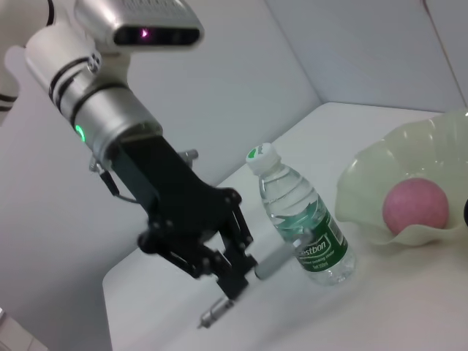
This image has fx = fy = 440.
> Tell me the distance from the viewpoint to the bottle.
a: 46 centimeters b: 29 centimeters
a
> 2.9 centimeters of clearance, enough for the bottle?
a: No b: Yes
a
> What's the end-to-end length of the bottle?
a: 13 centimeters b: 18 centimeters c: 9 centimeters d: 25 centimeters
b
